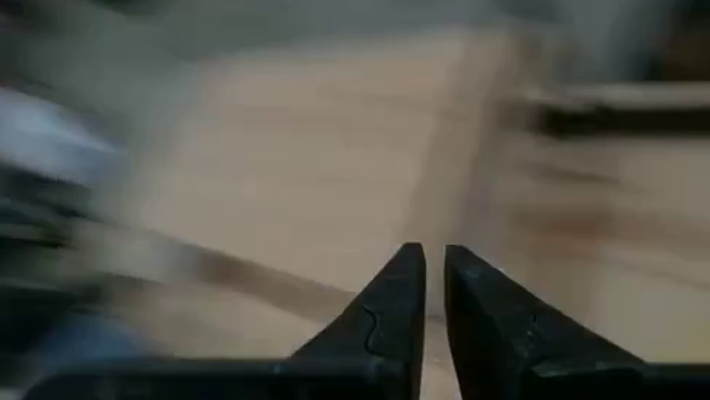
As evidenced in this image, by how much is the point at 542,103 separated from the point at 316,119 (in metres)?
0.216

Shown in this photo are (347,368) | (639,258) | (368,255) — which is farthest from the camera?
(639,258)

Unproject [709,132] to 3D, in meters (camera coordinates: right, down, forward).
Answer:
(0.273, -0.052, 0.335)

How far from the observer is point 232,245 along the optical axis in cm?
34.3

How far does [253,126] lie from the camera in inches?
15.23

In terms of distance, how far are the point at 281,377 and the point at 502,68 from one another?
341 mm

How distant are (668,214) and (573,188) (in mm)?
73

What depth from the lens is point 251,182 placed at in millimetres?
359

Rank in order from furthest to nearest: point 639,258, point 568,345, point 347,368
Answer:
point 639,258 → point 568,345 → point 347,368

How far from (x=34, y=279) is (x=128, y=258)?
0.188 m

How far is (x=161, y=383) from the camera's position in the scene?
0.035 metres

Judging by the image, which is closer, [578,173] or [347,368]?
[347,368]

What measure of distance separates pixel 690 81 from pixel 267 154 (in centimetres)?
34.5

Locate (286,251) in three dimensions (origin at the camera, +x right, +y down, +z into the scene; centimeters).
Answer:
(-4.4, 3.3, 31.2)

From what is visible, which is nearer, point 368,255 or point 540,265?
point 368,255

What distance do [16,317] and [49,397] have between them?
782mm

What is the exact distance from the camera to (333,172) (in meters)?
0.320

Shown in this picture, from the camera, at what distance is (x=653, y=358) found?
0.301 meters

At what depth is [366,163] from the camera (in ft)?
1.008

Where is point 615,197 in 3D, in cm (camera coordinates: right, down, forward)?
(20.7, -0.2, 35.6)

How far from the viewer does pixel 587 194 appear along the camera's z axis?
36.8 centimetres

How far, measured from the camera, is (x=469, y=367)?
0.085 m

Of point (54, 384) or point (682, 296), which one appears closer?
point (54, 384)
